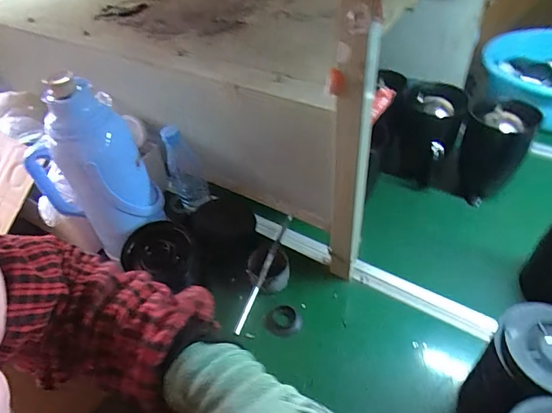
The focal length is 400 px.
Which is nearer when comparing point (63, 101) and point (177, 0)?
point (63, 101)

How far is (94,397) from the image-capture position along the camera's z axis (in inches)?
32.63

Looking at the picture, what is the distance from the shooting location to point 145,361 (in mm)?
282

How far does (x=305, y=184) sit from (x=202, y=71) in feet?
0.836

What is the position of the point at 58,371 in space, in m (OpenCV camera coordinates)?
(-0.184, 0.139, 0.342)

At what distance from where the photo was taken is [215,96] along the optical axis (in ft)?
2.074

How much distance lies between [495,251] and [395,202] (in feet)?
0.738

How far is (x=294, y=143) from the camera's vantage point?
65.1 centimetres

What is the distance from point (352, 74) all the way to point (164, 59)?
329 mm

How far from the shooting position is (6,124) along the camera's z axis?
2.642 ft

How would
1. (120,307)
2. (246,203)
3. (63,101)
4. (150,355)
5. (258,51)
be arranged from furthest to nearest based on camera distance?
(246,203) > (258,51) > (63,101) > (120,307) > (150,355)

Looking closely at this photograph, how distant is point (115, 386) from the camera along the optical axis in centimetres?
32.1

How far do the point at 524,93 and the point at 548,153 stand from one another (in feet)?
0.430

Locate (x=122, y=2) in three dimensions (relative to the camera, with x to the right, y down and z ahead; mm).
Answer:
(-252, -335, 662)

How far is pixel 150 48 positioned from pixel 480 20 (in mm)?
676

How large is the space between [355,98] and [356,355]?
41.7 cm

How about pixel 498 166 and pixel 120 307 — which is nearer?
pixel 120 307

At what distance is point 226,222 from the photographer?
802 mm

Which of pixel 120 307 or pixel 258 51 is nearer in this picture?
pixel 120 307

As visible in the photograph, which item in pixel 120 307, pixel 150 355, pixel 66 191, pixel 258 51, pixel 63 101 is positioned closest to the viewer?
pixel 150 355

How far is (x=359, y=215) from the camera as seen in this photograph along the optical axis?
667mm

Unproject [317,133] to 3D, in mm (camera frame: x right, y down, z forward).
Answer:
(62, -109, 604)

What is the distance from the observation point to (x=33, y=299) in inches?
11.85
